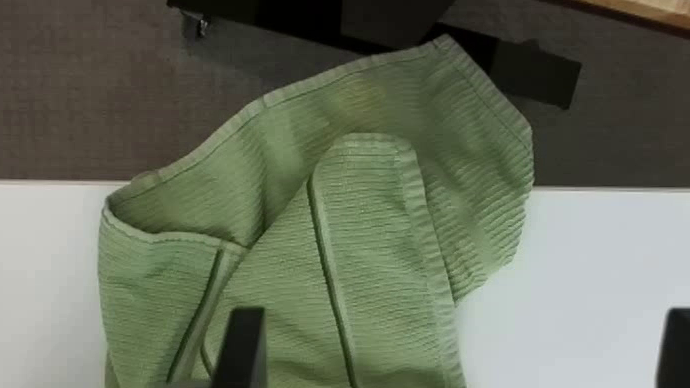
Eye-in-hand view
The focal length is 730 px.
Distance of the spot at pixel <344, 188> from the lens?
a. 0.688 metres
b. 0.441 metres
b
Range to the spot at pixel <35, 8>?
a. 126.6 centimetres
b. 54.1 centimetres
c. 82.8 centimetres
a
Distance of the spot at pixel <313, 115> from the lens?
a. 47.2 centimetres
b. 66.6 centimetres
a
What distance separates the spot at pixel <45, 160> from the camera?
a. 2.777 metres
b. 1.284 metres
b
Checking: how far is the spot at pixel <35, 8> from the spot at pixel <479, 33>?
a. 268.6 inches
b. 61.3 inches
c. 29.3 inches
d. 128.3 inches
c
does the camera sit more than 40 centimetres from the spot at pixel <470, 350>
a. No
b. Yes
b
